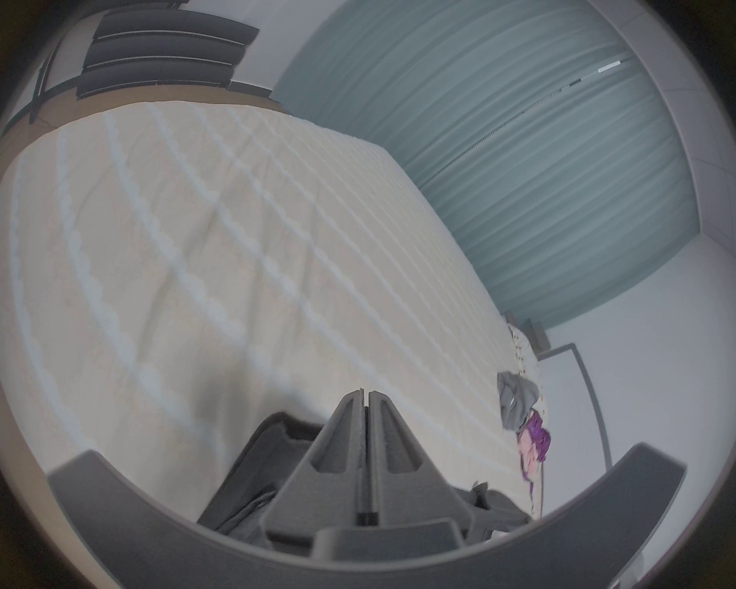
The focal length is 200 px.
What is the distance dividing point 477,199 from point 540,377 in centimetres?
142.2

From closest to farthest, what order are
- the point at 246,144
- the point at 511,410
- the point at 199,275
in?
the point at 199,275 < the point at 246,144 < the point at 511,410

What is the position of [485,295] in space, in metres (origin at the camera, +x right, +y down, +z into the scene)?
(0.695, 0.002, 1.070)

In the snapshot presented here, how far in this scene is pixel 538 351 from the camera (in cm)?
131.7

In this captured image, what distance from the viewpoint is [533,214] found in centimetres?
109.5

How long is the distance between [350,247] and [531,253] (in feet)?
5.205

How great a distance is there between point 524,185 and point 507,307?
102.3 centimetres

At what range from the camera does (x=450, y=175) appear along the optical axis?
3.928 ft

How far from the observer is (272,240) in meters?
0.218

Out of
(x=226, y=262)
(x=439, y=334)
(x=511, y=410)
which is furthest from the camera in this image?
(x=511, y=410)

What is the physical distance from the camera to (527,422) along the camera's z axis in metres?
0.575

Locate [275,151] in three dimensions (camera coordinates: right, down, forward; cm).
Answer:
(-16.7, -25.9, 29.3)

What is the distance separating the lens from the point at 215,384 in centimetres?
12.2

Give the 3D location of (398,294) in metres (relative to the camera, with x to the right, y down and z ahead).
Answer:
(0.056, -0.001, 0.361)

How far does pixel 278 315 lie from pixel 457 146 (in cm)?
151.4

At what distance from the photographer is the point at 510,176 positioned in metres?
1.035

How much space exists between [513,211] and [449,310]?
47.52 inches

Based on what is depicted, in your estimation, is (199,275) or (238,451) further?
(199,275)

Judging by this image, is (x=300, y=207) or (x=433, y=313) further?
(x=433, y=313)

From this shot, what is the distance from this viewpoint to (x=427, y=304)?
43.4 centimetres

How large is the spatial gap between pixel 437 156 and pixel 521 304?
139.3 centimetres

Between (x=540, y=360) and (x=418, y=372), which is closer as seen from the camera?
(x=418, y=372)

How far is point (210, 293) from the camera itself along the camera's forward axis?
0.146 meters
